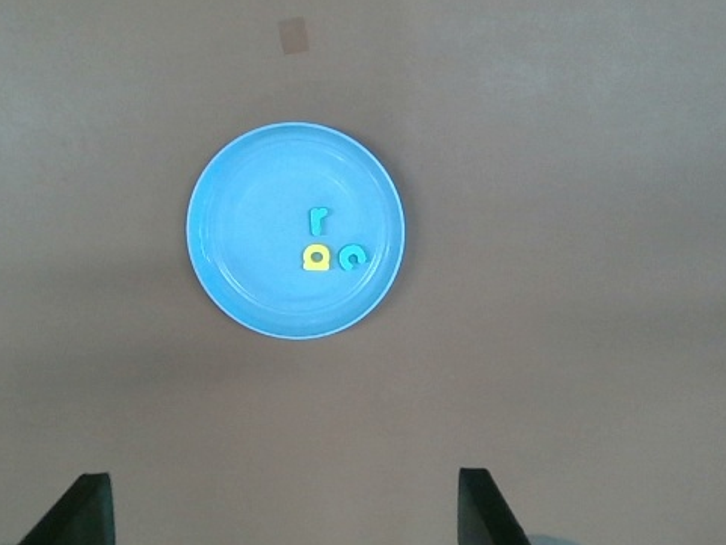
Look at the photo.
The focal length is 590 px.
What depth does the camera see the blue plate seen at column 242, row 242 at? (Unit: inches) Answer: Close to 21.3 in.
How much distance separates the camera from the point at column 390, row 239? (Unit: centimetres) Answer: Estimated at 54.0 cm.
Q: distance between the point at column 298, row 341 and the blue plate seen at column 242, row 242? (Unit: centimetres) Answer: roughly 11.1 cm
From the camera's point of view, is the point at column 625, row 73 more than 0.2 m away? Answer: yes
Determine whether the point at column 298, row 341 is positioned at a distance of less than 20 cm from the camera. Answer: no
